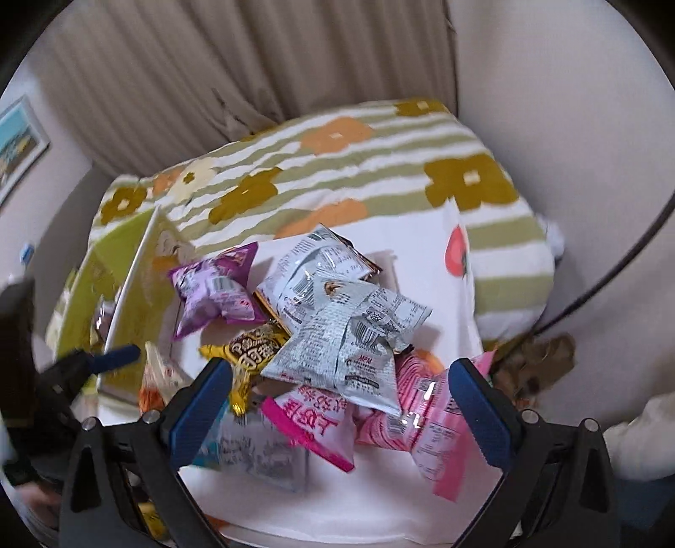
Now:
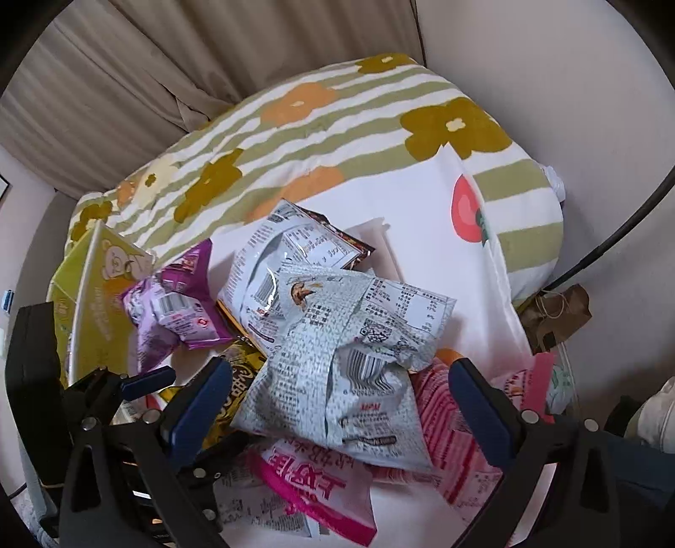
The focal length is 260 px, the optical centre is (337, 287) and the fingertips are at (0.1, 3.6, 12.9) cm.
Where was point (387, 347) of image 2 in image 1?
[380, 326]
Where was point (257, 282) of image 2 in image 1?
[297, 279]
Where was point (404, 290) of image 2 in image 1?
[398, 297]
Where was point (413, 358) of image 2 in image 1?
[397, 339]
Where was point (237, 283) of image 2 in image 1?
[280, 278]
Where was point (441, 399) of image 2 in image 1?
[411, 372]
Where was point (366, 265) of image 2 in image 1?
[375, 280]
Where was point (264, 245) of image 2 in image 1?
[305, 255]
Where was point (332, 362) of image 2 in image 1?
[347, 324]
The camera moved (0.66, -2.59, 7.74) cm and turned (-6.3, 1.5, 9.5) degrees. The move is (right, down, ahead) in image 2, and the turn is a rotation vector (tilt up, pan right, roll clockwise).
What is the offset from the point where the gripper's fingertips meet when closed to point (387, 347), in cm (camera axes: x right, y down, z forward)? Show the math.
Same point in image 1: (380, 326)
Lens distortion: small
Without the rotation = (380, 326) rotated by (6.3, -1.5, -9.5) degrees = (376, 290)
Shift in y = 290 - 347 = -57 px
Pixels from centre = 290 - 287 = 3 px
Depth = (focal length * move down - pixels from centre * move ahead) / shift = (260 * (-2.59) - 3 * 7.74) / (-57) = (-673.4 - 23.22) / (-57) = -696.62 / (-57) = 12.2 cm
Right of the camera = (x - centre x) * depth / focal length = (387 - 337) * 12.2 / 260 = 2.3 cm
Down from the camera = (y - centre y) * depth / focal length = (347 - 287) * 12.2 / 260 = 2.8 cm
Offset = (right, down, depth) - fingertips = (2.3, 2.8, 12.2) - (0.1, 3.6, 12.9) = (2.2, -0.8, -0.7) cm
Would closing now pinch that exact spot? maybe
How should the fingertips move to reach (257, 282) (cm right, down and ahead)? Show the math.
Same point in image 1: (297, 279)
Lens distortion: small
Without the rotation = (297, 279) rotated by (6.3, -1.5, -9.5) degrees = (287, 258)
Shift in x = 287 - 257 = 30 px
Pixels from centre = 287 - 337 = -50 px
Depth = (focal length * move right - pixels from centre * move ahead) / shift = (260 * 0.66 - (-50) * 7.74) / 30 = (171.6 - (-387)) / 30 = 558.6 / 30 = 18.6 cm
Right of the camera: about -5.9 cm
Down from the camera: about -0.4 cm
Offset = (right, down, depth) - fingertips = (-5.9, -0.4, 18.6) - (0.1, 3.6, 12.9) = (-6.0, -4.0, 5.7) cm
Would closing now pinch that exact spot? no
